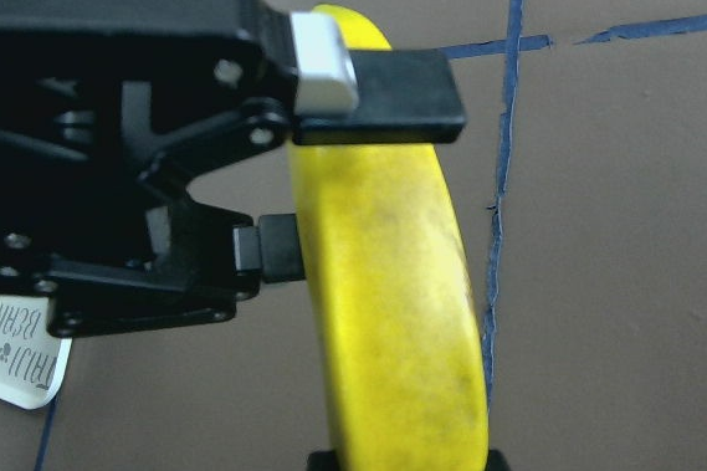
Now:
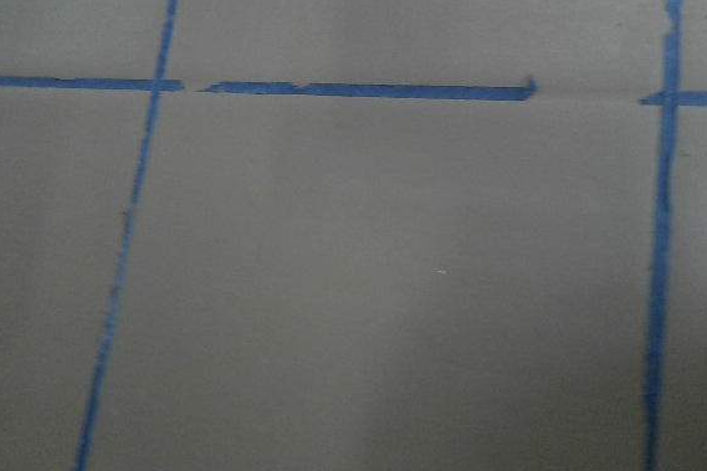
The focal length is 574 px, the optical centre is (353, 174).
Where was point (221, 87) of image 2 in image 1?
[615, 34]
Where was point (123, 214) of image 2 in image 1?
[486, 209]
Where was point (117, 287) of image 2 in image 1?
[489, 306]
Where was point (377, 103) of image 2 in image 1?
out of view
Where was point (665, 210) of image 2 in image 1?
out of view
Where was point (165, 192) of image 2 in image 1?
[547, 176]
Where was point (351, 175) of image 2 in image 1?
out of view
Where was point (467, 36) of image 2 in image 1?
out of view
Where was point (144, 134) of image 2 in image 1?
[504, 107]
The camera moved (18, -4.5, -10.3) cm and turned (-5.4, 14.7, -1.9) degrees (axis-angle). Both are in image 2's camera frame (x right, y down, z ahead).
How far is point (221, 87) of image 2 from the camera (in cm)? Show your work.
In image 1: (615, 34)
Lens distortion: small
With the camera's turn undone = (615, 34) rotated by (5.4, -14.7, 1.9) degrees = (462, -5)
Parallax in x = 462 − 221 = 241 px
Pixels from centre = 462 − 353 = 109 px
Depth = (focal length × move right − pixels from centre × move ahead) / parallax = (574 × 18 − 109 × (-10.3)) / 241 = (10332 − (-1122.7)) / 241 = 11454.7 / 241 = 47.5 cm
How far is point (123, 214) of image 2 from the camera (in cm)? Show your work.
In image 1: (486, 209)
Lens distortion: small
With the camera's turn undone = (486, 209) rotated by (5.4, -14.7, 1.9) degrees = (336, 156)
Parallax in x = 336 − 123 = 213 px
Pixels from centre = 336 − 353 = -17 px
Depth = (focal length × move right − pixels from centre × move ahead) / parallax = (574 × 18 − (-17) × (-10.3)) / 213 = (10332 − 175.1) / 213 = 10156.9 / 213 = 47.7 cm
